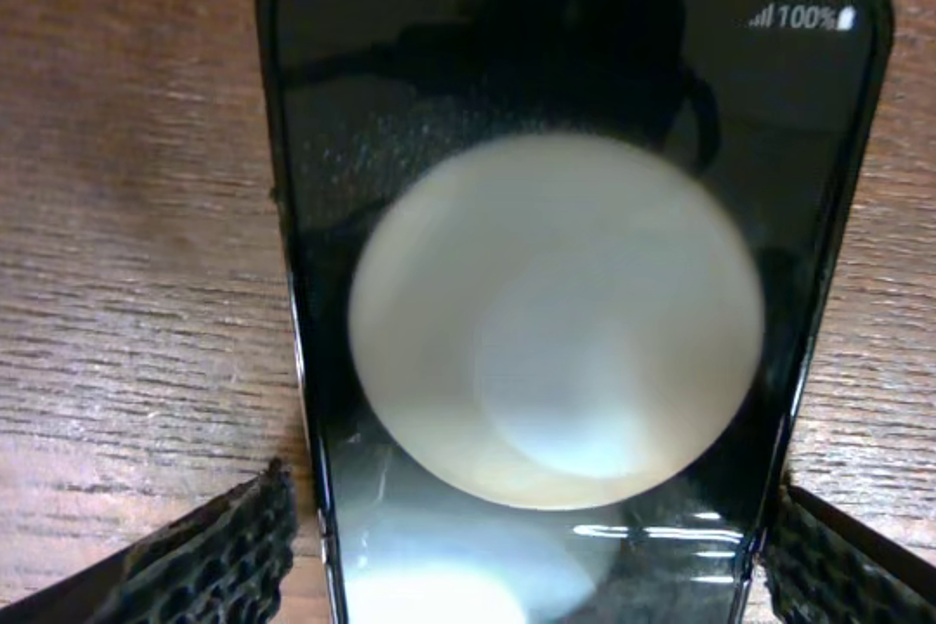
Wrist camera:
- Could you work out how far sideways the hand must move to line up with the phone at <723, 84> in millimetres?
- Right by 24 mm.
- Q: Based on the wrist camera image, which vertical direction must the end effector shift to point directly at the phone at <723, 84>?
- Up.
